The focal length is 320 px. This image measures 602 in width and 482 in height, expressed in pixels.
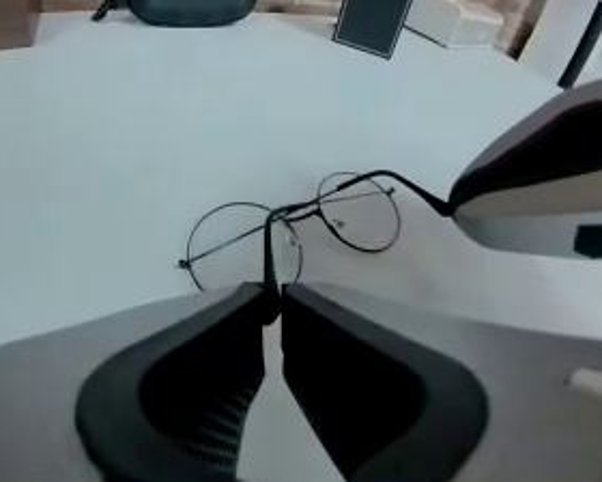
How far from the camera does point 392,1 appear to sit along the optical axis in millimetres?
322

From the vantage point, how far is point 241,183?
0.192m

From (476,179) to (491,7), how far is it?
108.2 centimetres

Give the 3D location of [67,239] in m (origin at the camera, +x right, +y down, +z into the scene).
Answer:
(-0.111, 0.006, 0.139)

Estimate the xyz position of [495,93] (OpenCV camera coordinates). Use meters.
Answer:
(0.302, -0.201, 0.421)

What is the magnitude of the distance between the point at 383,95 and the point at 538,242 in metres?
0.249

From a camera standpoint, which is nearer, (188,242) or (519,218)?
(519,218)

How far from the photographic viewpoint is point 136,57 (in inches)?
9.61

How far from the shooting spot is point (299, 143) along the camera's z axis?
0.230m

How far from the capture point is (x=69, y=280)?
0.130 meters

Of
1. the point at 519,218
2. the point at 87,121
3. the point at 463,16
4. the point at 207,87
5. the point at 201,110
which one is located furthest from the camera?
the point at 463,16

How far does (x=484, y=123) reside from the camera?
33.9 centimetres

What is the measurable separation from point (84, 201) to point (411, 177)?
0.219m

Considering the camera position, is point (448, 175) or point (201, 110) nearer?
point (201, 110)

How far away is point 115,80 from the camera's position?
8.49 inches

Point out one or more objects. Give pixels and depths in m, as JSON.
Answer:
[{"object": "eyeglasses", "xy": [276, 254], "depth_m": 0.171}]

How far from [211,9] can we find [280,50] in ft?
0.321

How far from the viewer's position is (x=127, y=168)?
0.567 ft
